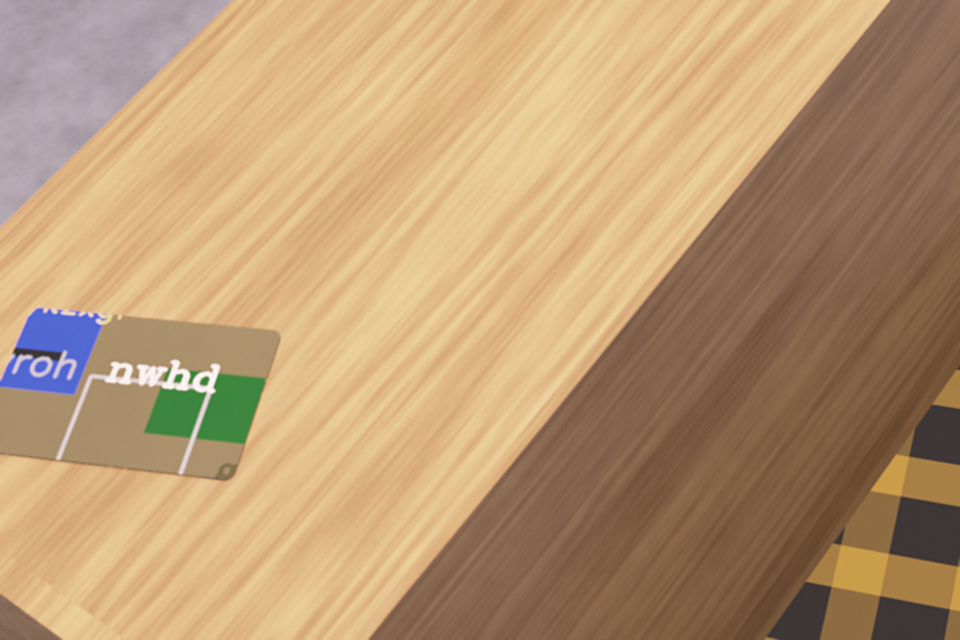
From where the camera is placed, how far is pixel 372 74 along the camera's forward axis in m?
0.648

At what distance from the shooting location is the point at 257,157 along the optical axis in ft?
2.082

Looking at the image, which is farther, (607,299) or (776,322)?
(776,322)

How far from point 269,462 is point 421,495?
0.159 feet

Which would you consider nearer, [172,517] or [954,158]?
[172,517]

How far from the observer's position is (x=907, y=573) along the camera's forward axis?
0.840 meters

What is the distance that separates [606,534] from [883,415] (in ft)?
0.797

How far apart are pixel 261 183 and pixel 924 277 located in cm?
30.6

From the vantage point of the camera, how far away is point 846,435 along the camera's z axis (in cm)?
80.0

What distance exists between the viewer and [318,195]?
2.035 feet

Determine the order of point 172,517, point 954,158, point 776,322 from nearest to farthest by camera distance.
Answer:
point 172,517 < point 776,322 < point 954,158

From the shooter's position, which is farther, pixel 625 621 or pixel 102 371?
pixel 625 621

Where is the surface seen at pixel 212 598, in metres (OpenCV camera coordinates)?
(-0.076, 0.079, 0.539)

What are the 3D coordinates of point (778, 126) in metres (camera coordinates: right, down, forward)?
(0.095, -0.061, 0.605)

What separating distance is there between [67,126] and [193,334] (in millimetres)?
1551

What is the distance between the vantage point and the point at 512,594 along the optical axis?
59.0 cm

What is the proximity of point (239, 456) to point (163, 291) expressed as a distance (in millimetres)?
72

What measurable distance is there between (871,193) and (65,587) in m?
0.325

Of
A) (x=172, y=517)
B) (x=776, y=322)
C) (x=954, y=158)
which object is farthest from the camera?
(x=954, y=158)

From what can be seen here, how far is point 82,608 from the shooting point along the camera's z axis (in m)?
0.544

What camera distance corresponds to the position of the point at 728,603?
30.31 inches

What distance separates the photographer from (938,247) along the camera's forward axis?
0.790m

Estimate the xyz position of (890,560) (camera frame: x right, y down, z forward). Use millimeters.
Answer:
(182, 107, 845)
